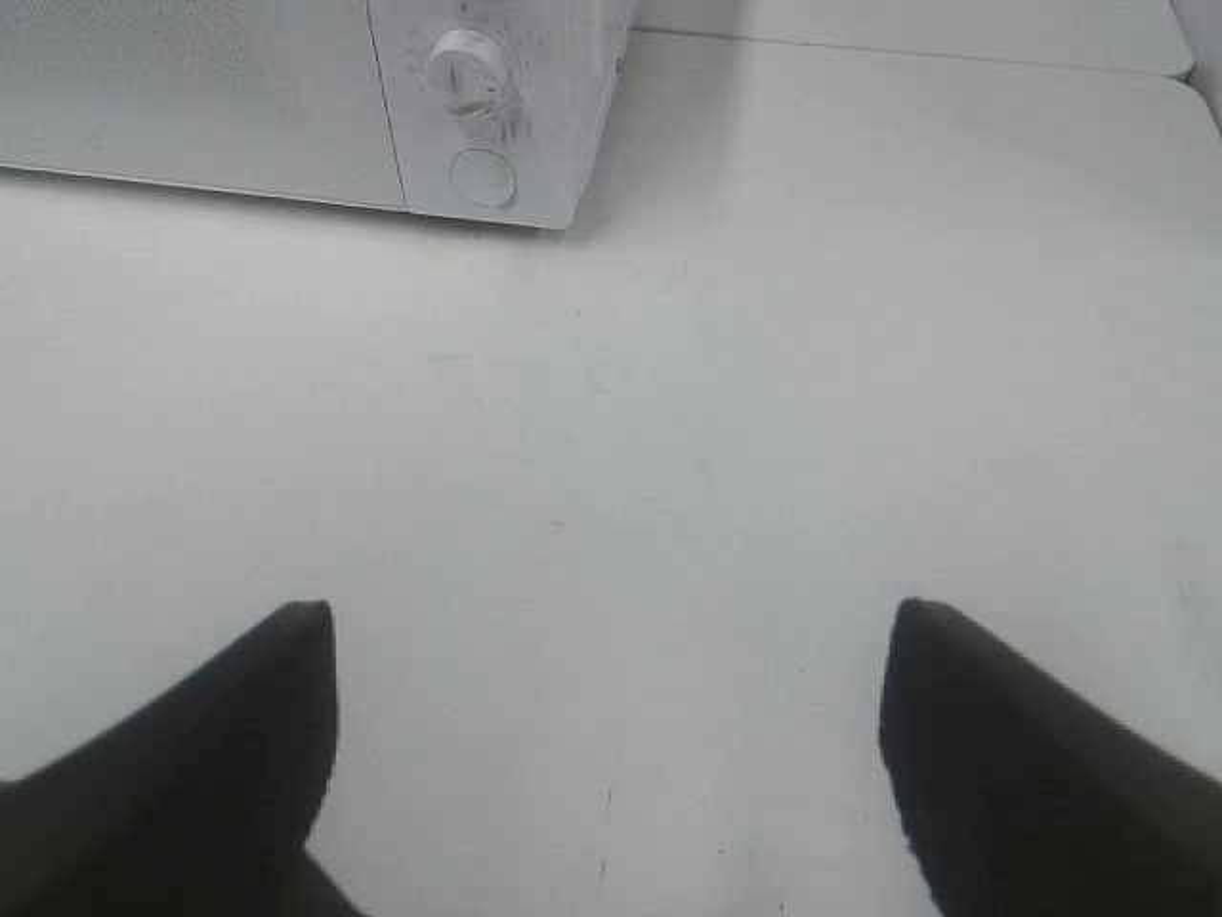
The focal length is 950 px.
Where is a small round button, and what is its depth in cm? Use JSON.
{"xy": [485, 180], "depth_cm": 50.3}
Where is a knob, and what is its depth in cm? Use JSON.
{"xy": [468, 71], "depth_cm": 43.6}
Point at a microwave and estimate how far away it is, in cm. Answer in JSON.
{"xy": [461, 109], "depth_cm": 45.2}
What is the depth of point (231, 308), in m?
0.51
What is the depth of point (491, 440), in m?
0.45
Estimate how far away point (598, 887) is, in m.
0.33
